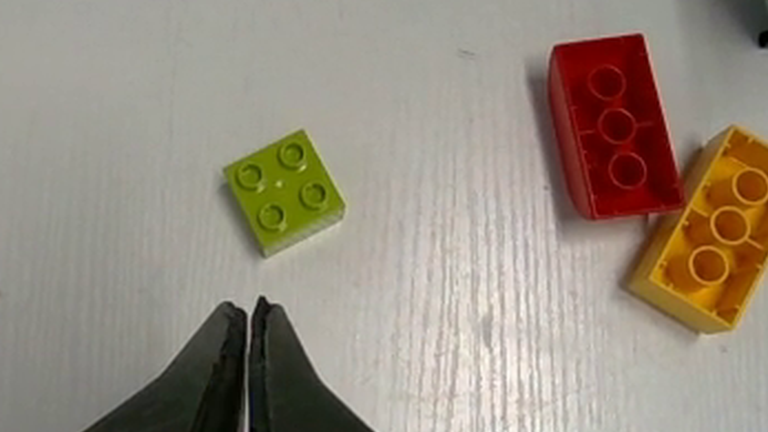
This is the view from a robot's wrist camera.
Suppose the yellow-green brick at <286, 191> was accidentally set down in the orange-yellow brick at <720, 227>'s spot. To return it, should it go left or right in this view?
Left.
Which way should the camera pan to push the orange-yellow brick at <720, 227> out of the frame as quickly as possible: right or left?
Left.
